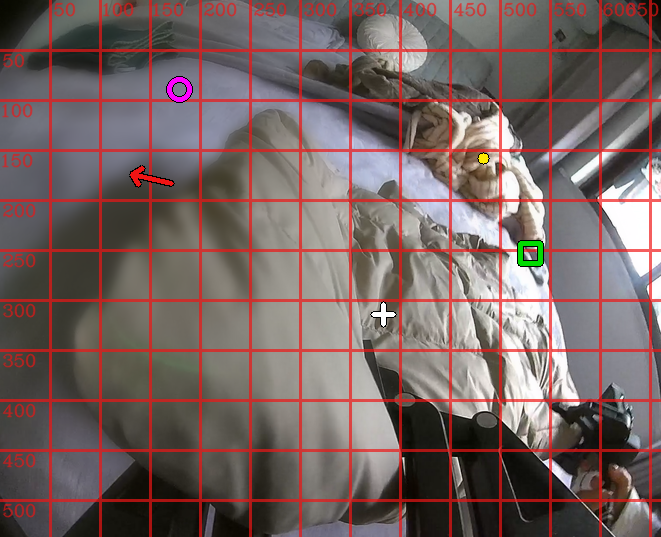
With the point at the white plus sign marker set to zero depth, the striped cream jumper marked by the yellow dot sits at 36.5 cm.
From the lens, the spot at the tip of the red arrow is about 20.3 cm away.
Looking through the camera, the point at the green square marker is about 63.8 cm away.
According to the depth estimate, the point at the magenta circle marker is 30.5 cm from the camera.
